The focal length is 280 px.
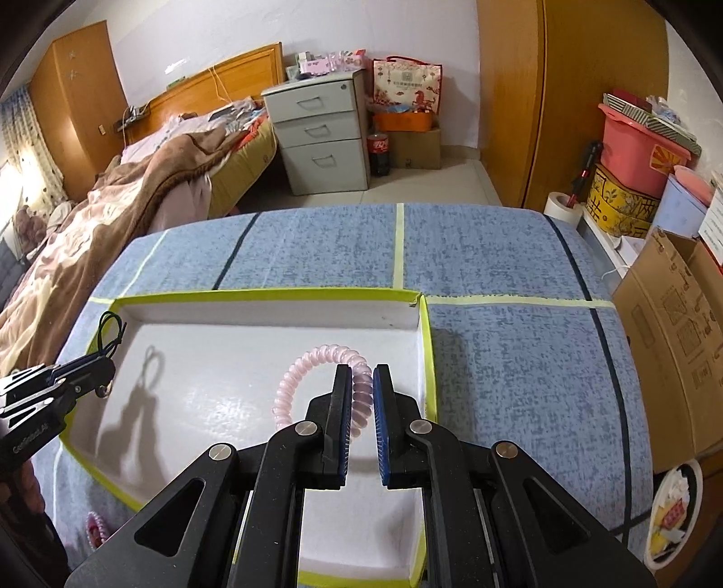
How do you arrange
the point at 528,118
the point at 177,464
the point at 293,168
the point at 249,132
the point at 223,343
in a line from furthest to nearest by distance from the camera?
1. the point at 293,168
2. the point at 249,132
3. the point at 528,118
4. the point at 223,343
5. the point at 177,464

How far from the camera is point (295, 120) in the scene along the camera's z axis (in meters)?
0.980

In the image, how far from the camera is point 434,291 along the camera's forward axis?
0.619 feet

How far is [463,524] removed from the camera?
0.040 m

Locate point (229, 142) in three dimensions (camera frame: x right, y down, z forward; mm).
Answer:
(-530, -659, 906)

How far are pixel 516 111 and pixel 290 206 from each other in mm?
1070

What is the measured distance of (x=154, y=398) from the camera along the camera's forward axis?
158 mm

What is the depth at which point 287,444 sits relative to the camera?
6.6cm

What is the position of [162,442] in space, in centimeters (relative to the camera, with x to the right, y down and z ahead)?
(-13.4, 9.4, 13.6)

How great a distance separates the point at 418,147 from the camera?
1.241m

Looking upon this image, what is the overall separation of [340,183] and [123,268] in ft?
3.675

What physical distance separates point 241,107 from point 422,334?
1.539m

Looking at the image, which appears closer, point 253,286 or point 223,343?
point 223,343

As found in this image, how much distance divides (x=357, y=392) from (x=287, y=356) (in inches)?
2.81

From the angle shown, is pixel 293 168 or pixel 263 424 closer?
pixel 263 424

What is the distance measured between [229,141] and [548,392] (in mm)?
1244

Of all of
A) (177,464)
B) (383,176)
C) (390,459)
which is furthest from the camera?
(383,176)

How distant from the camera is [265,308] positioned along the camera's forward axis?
0.174 meters

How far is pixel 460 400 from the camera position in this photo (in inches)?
5.54

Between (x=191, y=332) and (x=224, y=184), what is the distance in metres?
0.852

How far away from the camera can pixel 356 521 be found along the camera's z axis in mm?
106

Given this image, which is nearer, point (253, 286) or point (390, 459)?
point (390, 459)

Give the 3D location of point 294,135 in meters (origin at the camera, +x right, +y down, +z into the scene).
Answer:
(-0.287, -0.741, 1.040)
